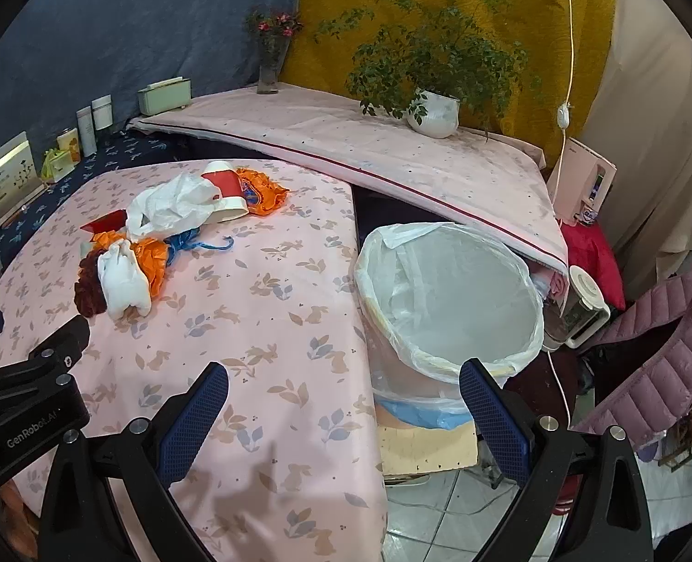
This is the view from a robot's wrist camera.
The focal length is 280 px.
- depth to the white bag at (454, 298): 46.7 centimetres.
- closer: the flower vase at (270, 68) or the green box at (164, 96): The green box.
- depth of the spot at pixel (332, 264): 33.7 centimetres.
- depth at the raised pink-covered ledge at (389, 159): 52.7 centimetres.
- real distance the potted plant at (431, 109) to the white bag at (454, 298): 55.7 centimetres.
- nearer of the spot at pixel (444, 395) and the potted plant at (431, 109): The spot at pixel (444, 395).
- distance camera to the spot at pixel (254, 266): 32.4 centimetres.
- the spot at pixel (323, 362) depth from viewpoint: 24.8 centimetres.
